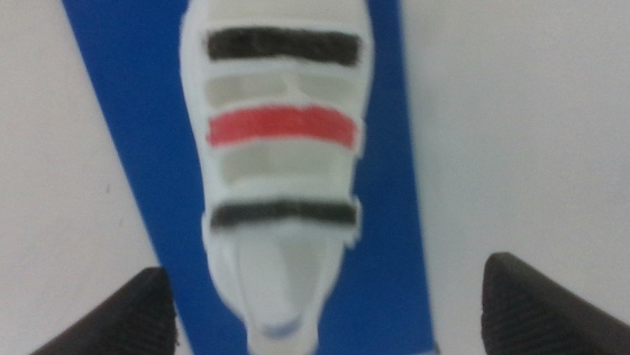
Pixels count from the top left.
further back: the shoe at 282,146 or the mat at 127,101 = mat
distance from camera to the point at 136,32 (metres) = 0.15
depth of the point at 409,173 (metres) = 0.19
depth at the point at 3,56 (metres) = 0.15
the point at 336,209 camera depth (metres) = 0.12
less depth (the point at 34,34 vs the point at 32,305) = point at 34,34
